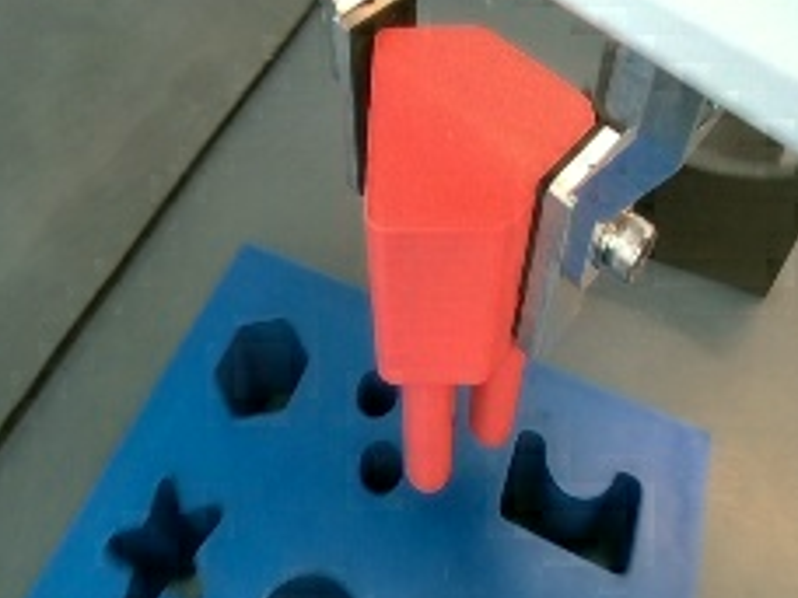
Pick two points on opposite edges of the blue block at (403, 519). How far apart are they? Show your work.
Physical size ≈ 24.6 cm
Opposite edges: (78, 519), (701, 519)
Apparent size = 701 - 78 = 623 px
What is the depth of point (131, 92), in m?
0.36
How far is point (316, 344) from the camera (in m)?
0.25
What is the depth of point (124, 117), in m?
0.35
